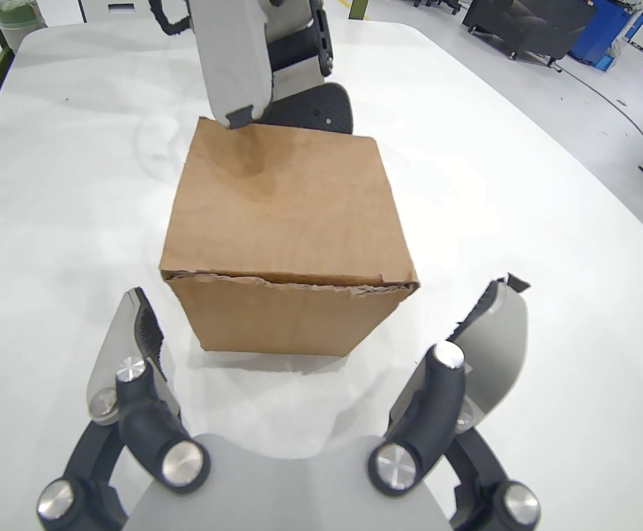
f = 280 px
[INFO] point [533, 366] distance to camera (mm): 184
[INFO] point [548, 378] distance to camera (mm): 182
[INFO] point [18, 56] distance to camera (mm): 266
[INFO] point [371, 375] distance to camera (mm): 161
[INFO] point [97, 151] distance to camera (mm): 211
